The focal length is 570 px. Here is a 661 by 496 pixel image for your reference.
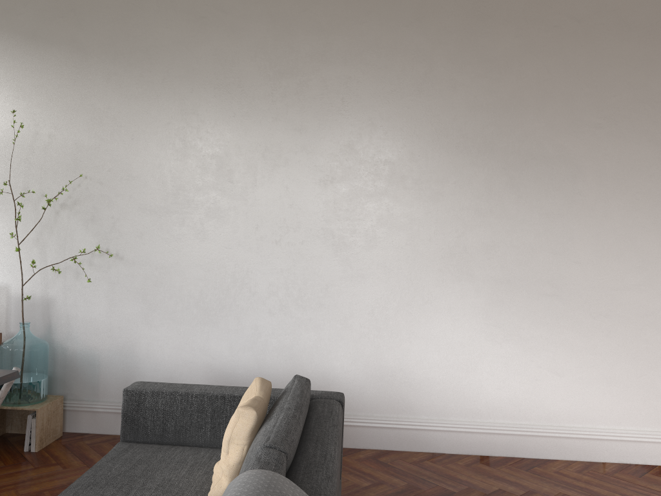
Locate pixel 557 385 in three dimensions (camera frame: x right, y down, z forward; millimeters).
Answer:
(1653, 913, 4170)

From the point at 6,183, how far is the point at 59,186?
0.40m

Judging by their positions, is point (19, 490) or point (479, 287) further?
point (479, 287)

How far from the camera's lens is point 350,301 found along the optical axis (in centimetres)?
422

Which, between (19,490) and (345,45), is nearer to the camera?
(19,490)

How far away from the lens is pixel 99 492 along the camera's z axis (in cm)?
245

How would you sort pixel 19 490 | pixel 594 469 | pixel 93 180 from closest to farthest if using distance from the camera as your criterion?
pixel 19 490, pixel 594 469, pixel 93 180

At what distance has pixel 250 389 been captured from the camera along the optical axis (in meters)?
2.75

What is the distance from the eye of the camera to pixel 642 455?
4.14 meters

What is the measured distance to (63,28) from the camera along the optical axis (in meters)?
4.25

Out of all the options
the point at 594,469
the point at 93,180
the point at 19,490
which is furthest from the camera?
the point at 93,180

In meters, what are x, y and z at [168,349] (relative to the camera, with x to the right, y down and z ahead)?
(-1.22, 0.67, 4.29)

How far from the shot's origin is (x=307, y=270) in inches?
166

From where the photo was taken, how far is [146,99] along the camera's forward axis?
4237 mm

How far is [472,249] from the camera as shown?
4.17 m

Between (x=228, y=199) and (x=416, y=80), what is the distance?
162 centimetres

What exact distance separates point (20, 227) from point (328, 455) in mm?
3242

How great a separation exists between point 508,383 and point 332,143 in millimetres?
2175

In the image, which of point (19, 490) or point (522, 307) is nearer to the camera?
point (19, 490)

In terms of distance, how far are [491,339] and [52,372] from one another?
3.29 meters

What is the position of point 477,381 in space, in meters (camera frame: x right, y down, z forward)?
(1.08, 0.88, 4.19)

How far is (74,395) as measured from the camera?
4323 mm

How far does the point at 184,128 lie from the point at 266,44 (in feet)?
2.81
